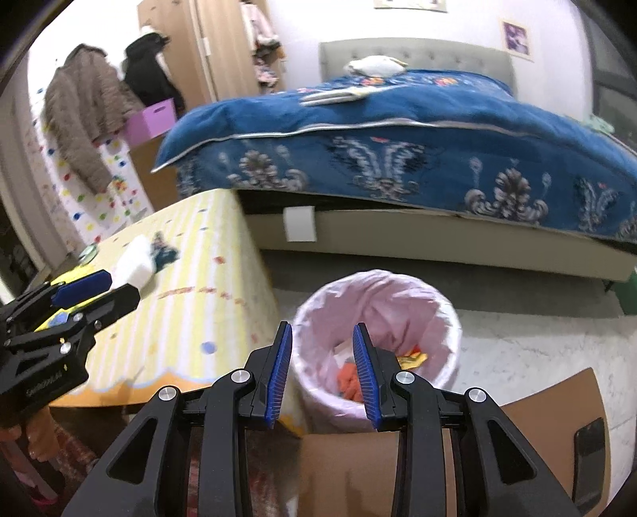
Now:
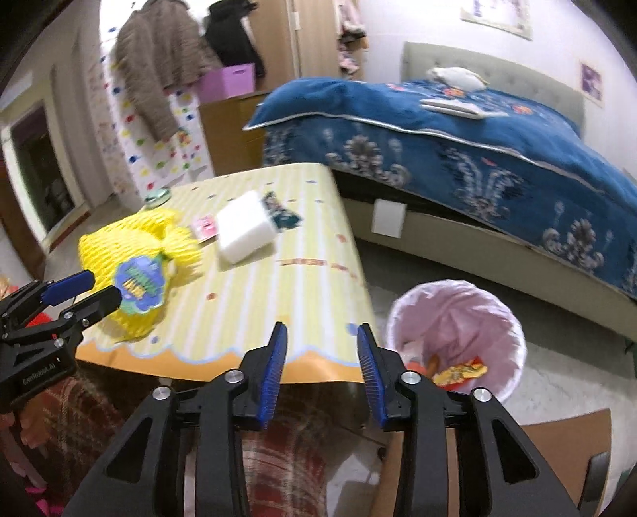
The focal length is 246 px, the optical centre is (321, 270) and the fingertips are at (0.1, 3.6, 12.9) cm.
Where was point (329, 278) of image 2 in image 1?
[193, 303]
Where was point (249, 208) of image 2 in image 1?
[136, 252]
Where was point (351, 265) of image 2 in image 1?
[225, 284]
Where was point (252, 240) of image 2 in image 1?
[134, 282]
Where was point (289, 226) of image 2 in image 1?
[171, 260]
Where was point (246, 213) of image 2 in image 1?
[132, 258]
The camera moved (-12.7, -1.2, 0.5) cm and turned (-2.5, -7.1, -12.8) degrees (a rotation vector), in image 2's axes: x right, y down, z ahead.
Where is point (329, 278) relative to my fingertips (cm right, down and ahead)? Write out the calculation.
Same point in image 1: (193, 303)
Lens distortion: too large to triangulate
Estimated depth ≈ 26.6 cm
Right of the camera = (x - centre x) · depth / focal length = (329 - 321) · 26.6 / 246 = 0.9 cm
Down from the camera = (y - centre y) · depth / focal length = (278 - 270) · 26.6 / 246 = 0.9 cm
Offset = (right, down, depth) - fingertips = (0.9, 0.9, 26.6) - (0.1, 3.6, 12.9) = (0.8, -2.7, 13.7) cm
Is that point where the fingertips would close? no
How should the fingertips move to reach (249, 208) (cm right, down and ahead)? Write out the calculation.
Same point in image 1: (136, 252)
Lens distortion: too large to triangulate
Estimated depth ≈ 29.6 cm
Right of the camera ≈ -9.2 cm
Down from the camera ≈ -7.9 cm
Offset = (right, down, depth) - fingertips = (-9.2, -7.9, 29.6) - (0.1, 3.6, 12.9) = (-9.3, -11.5, 16.7) cm
Is that point where the fingertips would close? no
